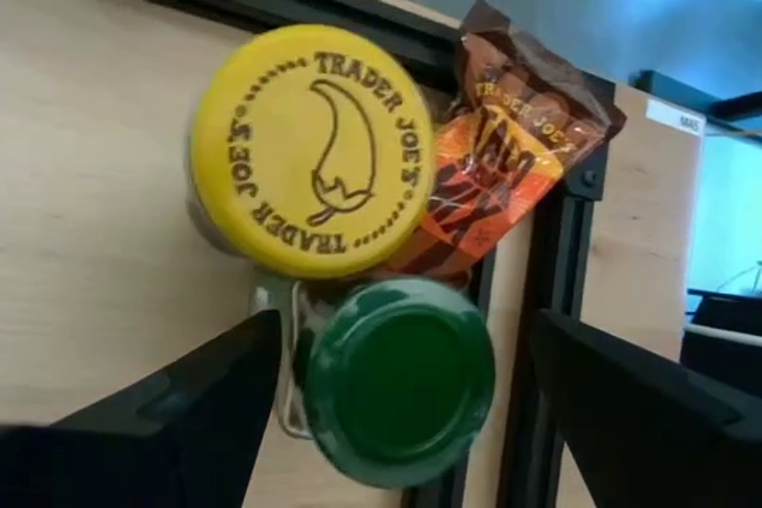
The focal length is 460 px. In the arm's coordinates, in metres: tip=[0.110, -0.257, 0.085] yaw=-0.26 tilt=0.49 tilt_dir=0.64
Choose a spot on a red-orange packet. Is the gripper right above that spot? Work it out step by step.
Red-orange packet: at (510, 134)
Spot straight below the gripper: (409, 328)
Error right in the picture ≈ 0.070 m
Error up in the picture ≈ 0.068 m
Picture right, in the arm's axes = (cos(yaw), sin(yaw)) = (cos(-0.26), sin(-0.26)) = (0.966, -0.257)
Picture up, in the arm's axes = (-sin(yaw), cos(yaw)) = (0.257, 0.966)
Move = error right × picture right + error up × picture up = 0.070 × (0.966, -0.257) + 0.068 × (0.257, 0.966) = (0.085, 0.048) m
New position = tip + move = (0.110, -0.257) + (0.085, 0.048) = (0.195, -0.209) m
Distance to move = √(0.085² + 0.048²) = 0.098 m
Lined up (within 0.02 m)? 0.098 ≥ 0.02, so no
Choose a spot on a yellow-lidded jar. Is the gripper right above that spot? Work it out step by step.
Yellow-lidded jar: at (311, 147)
Spot straight below the gripper: (409, 328)
Error right in the picture ≈ -0.027 m
Error up in the picture ≈ 0.038 m
Picture right, in the arm's axes = (cos(yaw), sin(yaw)) = (cos(-0.26), sin(-0.26)) = (0.966, -0.257)
Picture up, in the arm's axes = (-sin(yaw), cos(yaw)) = (0.257, 0.966)
Move = error right × picture right + error up × picture up = -0.027 × (0.966, -0.257) + 0.038 × (0.257, 0.966) = (-0.016, 0.044) m
New position = tip + move = (0.110, -0.257) + (-0.016, 0.044) = (0.094, -0.213) m
Distance to move = √((-0.016)² + 0.044²) = 0.047 m
Lined up (within 0.02 m)? 0.047 ≥ 0.02, so no
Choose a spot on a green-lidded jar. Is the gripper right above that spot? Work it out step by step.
Green-lidded jar: at (400, 376)
Spot straight below the gripper: (409, 328)
Error right in the picture ≈ -0.006 m
Error up in the picture ≈ -0.008 m
Picture right, in the arm's axes = (cos(yaw), sin(yaw)) = (cos(-0.26), sin(-0.26)) = (0.966, -0.257)
Picture up, in the arm's axes = (-sin(yaw), cos(yaw)) = (0.257, 0.966)
Move = error right × picture right + error up × picture up = -0.006 × (0.966, -0.257) + (-0.008) × (0.257, 0.966) = (-0.008, -0.006) m
New position = tip + move = (0.110, -0.257) + (-0.008, -0.006) = (0.102, -0.263) m
Distance to move = √((-0.008)² + (-0.006)²) = 0.010 m
Lined up (within 0.02 m)? 0.010 < 0.02, so yes
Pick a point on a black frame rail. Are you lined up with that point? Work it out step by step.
Black frame rail: at (555, 282)
Spot straight below the gripper: (409, 328)
Error right in the picture ≈ 0.113 m
Error up in the picture ≈ 0.005 m
Picture right, in the arm's axes = (cos(yaw), sin(yaw)) = (cos(-0.26), sin(-0.26)) = (0.966, -0.257)
Picture up, in the arm's axes = (-sin(yaw), cos(yaw)) = (0.257, 0.966)
Move = error right × picture right + error up × picture up = 0.113 × (0.966, -0.257) + 0.005 × (0.257, 0.966) = (0.110, -0.024) m
New position = tip + move = (0.110, -0.257) + (0.110, -0.024) = (0.220, -0.281) m
Distance to move = √(0.110² + (-0.024)²) = 0.113 m
Lined up (within 0.02 m)? 0.113 ≥ 0.02, so no
